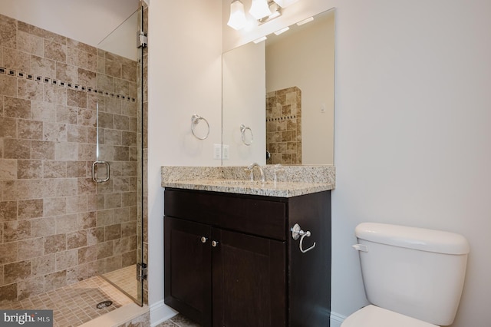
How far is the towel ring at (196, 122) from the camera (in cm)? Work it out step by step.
Edge pixels: (200, 115), (200, 140)
Physical span ≈ 18.5 cm
Apparent span = 140 - 115 = 25 px
Focal length ≈ 240 px
Depth = focal length · physical span / apparent span = 240 · 18.5 / 25 = 177.6 cm
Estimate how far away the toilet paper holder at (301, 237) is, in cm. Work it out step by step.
Edge pixels: (295, 223), (310, 250)
Physical span ≈ 14.0 cm
Apparent span = √((310 - 295)² + (250 - 223)²) = 31 px
Depth = focal length · physical span / apparent span = 240 · 14.0 / 31 = 108.4 cm
